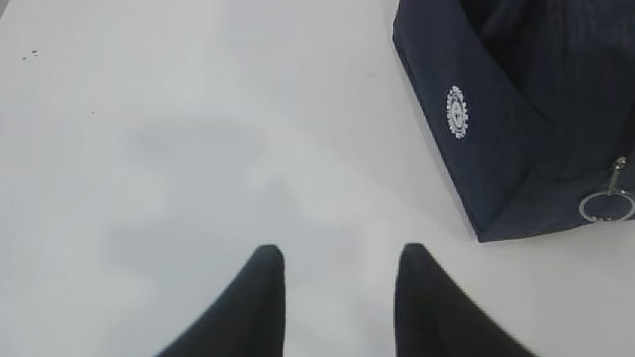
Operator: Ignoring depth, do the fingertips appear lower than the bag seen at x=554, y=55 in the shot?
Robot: yes
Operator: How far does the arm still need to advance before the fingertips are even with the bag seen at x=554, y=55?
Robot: approximately 143 millimetres
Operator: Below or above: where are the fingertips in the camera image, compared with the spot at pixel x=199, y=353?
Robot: above
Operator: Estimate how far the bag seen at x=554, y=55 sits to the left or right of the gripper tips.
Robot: right by 95 millimetres
